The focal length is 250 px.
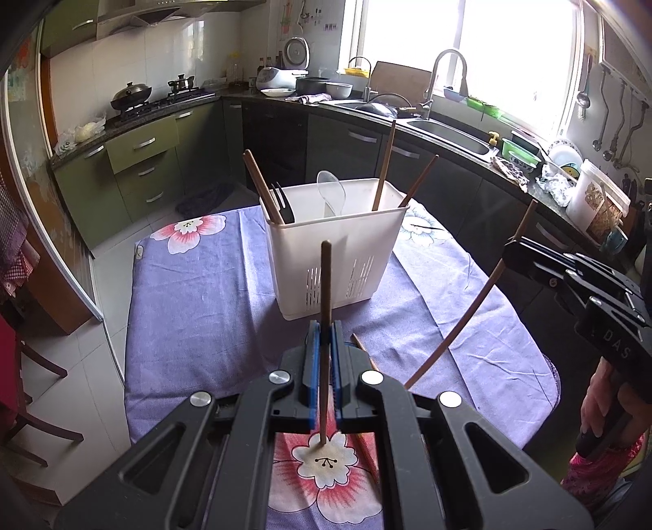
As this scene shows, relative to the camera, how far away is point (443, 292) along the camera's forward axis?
36.9 cm

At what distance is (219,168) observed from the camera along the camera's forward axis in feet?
5.666

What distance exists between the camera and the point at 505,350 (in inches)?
11.70

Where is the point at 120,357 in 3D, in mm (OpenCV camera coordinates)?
(-995, 440, 864)

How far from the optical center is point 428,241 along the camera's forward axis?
457 millimetres

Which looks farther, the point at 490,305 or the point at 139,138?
the point at 139,138

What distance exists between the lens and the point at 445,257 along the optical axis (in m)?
0.429

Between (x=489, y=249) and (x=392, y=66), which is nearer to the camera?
(x=489, y=249)

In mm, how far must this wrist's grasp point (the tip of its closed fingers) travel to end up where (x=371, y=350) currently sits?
189

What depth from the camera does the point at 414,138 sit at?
2.463 feet

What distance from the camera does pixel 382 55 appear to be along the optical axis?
3.825 feet

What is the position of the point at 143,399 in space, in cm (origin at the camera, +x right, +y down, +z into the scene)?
(-21.8, 15.9, 21.4)

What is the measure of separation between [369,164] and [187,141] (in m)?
1.275

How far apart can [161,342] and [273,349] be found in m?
0.156

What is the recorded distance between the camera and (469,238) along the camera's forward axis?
80.3 centimetres

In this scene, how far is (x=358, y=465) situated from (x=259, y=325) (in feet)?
0.681

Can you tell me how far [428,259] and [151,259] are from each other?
0.496 meters

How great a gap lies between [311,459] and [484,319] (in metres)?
0.320

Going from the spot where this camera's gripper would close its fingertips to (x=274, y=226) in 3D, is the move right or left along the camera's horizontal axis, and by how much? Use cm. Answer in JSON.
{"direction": "left", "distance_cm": 4.0}

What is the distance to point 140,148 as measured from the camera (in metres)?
1.078

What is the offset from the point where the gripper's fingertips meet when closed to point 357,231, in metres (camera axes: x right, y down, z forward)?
(0.033, -0.069, 0.104)

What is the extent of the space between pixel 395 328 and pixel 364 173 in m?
0.830

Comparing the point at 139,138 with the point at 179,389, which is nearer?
the point at 179,389

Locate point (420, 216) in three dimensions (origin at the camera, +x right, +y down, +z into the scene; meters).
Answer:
(0.211, -0.112, 0.512)

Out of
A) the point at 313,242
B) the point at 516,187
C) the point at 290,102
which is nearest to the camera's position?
the point at 313,242

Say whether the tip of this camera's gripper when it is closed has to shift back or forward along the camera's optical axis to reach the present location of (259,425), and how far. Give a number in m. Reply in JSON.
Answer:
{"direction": "back", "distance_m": 0.073}

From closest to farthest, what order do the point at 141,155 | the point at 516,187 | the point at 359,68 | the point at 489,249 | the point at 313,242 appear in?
1. the point at 313,242
2. the point at 516,187
3. the point at 489,249
4. the point at 141,155
5. the point at 359,68
